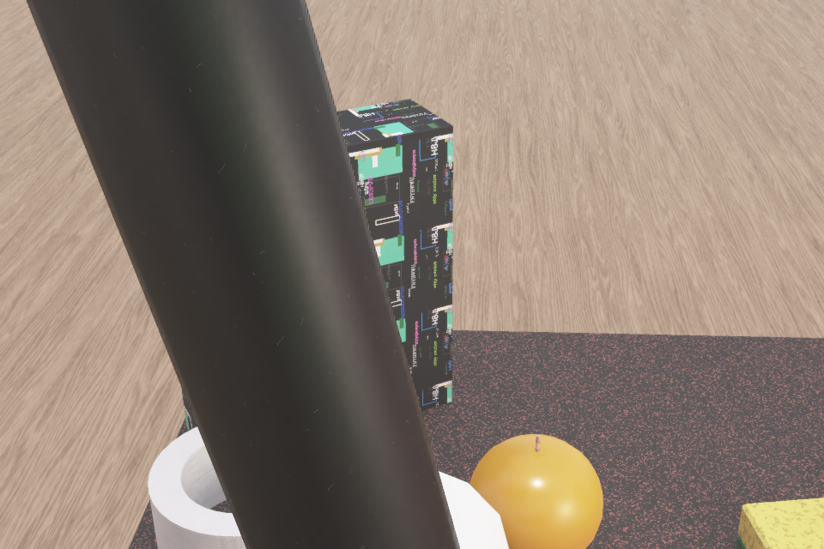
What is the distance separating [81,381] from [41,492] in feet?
1.012

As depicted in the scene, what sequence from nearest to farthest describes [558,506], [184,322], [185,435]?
[184,322] → [558,506] → [185,435]

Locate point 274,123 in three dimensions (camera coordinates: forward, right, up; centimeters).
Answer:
(28.5, -3.7, 4.1)

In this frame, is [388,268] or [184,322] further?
[388,268]

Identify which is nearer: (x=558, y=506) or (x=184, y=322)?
(x=184, y=322)

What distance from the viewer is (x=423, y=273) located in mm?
696

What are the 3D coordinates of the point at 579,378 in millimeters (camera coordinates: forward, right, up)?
(780, 123, -77)

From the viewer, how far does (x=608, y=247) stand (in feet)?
7.685

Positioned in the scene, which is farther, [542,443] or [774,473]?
[774,473]

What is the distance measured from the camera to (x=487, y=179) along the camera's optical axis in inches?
105.96

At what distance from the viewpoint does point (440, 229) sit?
27.07 inches

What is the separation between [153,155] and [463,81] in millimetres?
3189

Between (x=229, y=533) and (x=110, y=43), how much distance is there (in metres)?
0.359

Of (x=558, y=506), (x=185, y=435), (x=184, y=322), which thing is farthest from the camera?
(x=185, y=435)

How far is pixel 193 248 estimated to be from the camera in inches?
11.52

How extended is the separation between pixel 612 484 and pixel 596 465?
21 mm

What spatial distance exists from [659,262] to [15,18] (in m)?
3.021

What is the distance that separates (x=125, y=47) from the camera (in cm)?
26.7

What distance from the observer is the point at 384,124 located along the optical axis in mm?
661

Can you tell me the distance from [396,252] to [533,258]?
64.69 inches

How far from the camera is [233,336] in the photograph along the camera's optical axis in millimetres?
305

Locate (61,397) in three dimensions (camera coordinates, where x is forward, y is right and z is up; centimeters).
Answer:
(185.4, -61.1, -21.5)

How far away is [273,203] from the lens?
290 mm
